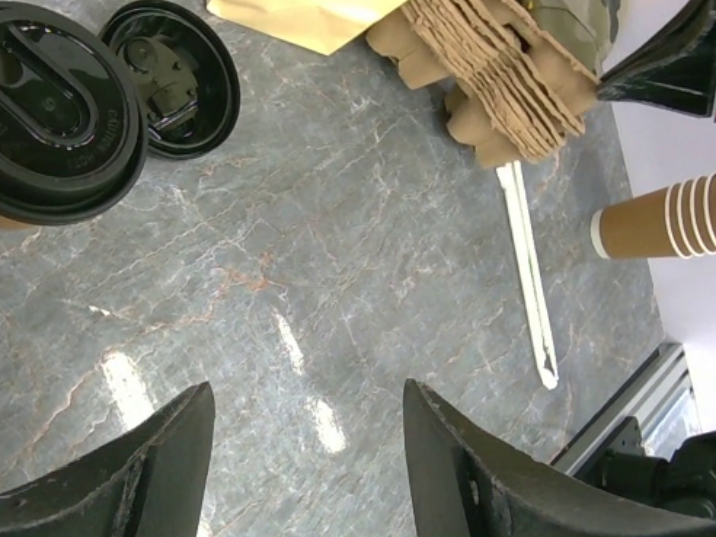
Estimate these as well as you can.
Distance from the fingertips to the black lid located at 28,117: 0.16 metres.
